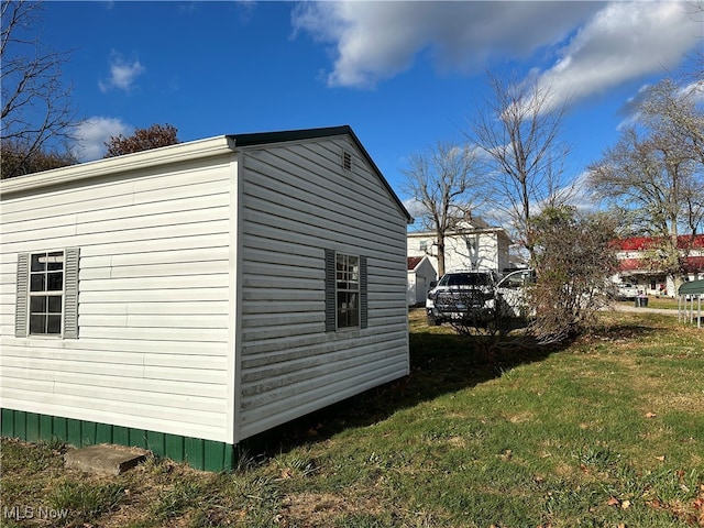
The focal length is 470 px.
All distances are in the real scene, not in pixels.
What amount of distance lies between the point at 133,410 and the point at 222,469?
1337mm

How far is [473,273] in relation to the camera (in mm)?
11406

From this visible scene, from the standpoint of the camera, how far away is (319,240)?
20.5 ft

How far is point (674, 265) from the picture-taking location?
90.1ft

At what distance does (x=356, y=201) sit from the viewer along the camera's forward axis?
7.32 m

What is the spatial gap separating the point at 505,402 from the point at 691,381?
3.34m

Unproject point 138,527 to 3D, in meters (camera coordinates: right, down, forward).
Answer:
(-1.63, 2.01, 3.59)

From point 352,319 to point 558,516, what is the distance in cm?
402

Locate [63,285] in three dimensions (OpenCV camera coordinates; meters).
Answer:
(-3.56, 0.26, 5.80)

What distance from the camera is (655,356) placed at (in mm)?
9945

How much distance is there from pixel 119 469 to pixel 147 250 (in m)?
2.24

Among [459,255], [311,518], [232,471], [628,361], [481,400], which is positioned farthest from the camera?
[459,255]

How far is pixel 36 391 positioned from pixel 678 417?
8.00 meters

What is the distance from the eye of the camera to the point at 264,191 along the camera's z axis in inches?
203

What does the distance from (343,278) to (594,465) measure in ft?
12.6

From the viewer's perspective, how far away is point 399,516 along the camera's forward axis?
368cm

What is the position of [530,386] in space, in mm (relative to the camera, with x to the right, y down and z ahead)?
(2945, 2021, 7754)

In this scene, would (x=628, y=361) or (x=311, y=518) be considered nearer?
(x=311, y=518)

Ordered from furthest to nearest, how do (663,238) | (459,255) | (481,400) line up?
(459,255)
(663,238)
(481,400)

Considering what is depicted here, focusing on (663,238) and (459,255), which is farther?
(459,255)

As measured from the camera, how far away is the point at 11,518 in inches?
151

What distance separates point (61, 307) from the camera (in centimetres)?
586
